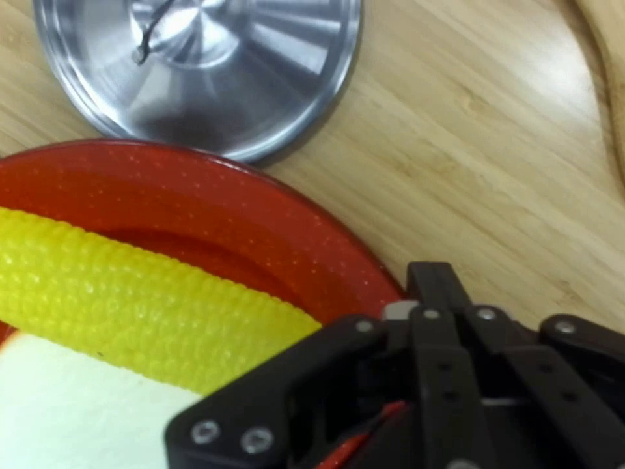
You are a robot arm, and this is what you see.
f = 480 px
From the camera, how far is the plate at pixel <296, 238> in m?
0.173
From the camera, how far is the spot at <407, 89> in m?
0.176
From the camera, how far is the spot at <87, 223> in m?
0.184
From the camera, how far is the spot at <552, 270> in m?
0.185
